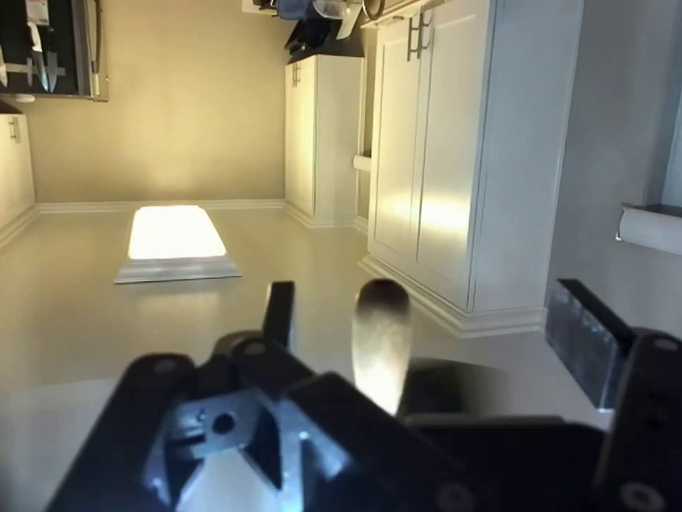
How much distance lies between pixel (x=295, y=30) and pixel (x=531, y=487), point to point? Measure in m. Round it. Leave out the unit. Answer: 3.8
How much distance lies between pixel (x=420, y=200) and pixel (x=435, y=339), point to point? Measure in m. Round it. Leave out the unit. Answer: 0.6
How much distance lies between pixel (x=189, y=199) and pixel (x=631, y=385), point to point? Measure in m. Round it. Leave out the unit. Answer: 3.7
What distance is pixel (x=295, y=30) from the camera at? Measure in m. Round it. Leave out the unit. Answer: 3.5
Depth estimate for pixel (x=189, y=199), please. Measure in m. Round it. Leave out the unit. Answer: 3.7
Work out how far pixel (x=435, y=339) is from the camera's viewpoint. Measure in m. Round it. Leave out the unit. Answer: 1.7
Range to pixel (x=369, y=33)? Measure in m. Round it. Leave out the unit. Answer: 3.1
